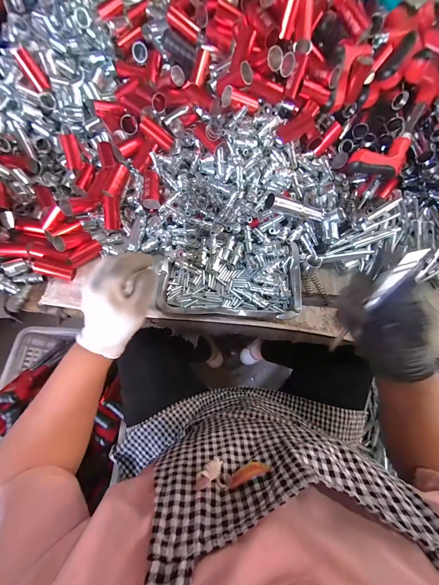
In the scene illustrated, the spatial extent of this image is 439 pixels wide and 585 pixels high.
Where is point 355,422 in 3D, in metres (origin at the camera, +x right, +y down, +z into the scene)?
(0.293, 0.280, 0.499)

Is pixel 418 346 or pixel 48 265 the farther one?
pixel 48 265

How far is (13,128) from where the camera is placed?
0.470 meters

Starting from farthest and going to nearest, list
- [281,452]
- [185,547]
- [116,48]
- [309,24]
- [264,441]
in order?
[116,48] > [309,24] > [264,441] > [281,452] > [185,547]

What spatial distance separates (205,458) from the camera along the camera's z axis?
248 millimetres

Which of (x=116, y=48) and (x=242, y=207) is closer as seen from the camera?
(x=242, y=207)

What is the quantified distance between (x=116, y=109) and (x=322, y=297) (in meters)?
0.557

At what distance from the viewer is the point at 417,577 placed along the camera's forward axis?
0.491 ft

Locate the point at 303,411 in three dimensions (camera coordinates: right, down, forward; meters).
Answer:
(0.186, 0.263, 0.513)

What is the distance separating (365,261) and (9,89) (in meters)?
0.794

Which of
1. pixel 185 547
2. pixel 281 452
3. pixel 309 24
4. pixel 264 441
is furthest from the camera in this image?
pixel 309 24

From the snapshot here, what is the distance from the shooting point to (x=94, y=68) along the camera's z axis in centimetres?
49.6

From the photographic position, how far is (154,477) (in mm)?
229

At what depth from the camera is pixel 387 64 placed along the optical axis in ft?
1.426

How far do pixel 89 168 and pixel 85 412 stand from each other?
0.467 metres

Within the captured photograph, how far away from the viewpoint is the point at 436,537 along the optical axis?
0.566 feet

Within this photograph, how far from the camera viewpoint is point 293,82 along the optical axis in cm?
41.9

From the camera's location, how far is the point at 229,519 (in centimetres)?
18.3

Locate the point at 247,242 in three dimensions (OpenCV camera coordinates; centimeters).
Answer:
(5.5, -9.7, 45.3)

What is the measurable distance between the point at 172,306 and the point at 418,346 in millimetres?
343

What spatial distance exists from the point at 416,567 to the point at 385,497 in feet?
0.153

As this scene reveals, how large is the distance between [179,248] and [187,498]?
1.186 ft

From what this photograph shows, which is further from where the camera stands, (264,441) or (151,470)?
(264,441)
